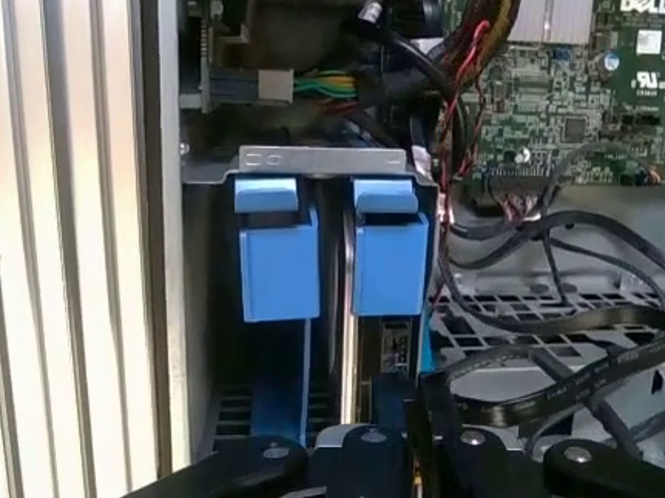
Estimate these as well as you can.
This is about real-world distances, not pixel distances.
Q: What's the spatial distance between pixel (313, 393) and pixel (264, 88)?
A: 10.8 cm.
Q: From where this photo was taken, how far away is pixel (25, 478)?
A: 33.4 cm.
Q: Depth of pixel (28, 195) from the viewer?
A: 29.9 cm.
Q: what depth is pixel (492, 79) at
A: 29.3 cm.
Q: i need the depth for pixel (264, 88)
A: 20.1 cm.
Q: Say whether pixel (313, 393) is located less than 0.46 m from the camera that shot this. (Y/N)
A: Y.
